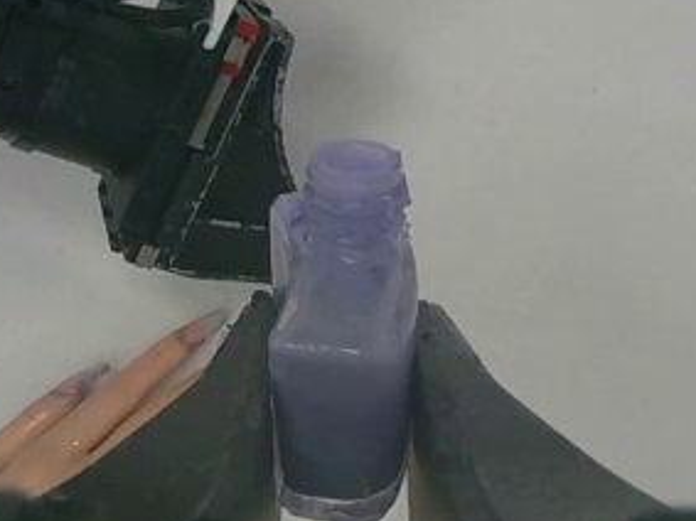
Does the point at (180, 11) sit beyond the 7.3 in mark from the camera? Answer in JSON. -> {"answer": true}
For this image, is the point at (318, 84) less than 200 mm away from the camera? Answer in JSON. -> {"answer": false}
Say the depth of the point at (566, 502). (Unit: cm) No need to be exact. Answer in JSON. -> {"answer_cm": 8}
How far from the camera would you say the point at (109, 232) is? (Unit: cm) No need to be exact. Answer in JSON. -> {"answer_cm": 35}
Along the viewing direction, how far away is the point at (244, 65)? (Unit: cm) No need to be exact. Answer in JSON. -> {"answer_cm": 33}
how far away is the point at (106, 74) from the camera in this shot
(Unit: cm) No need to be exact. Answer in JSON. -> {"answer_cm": 32}
